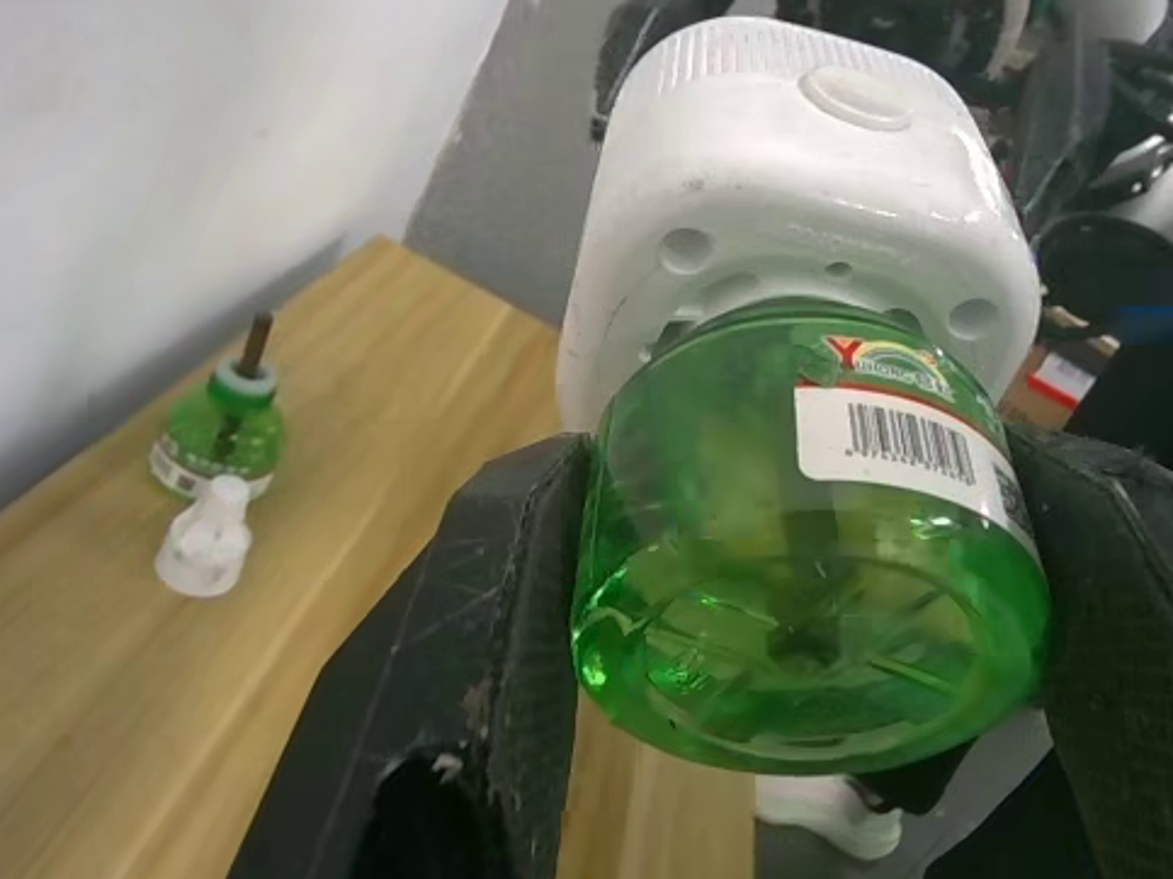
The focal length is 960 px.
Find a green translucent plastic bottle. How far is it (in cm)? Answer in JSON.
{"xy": [809, 583], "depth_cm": 7.5}
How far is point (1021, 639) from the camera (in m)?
0.078
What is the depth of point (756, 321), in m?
0.089
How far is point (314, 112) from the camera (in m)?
0.427
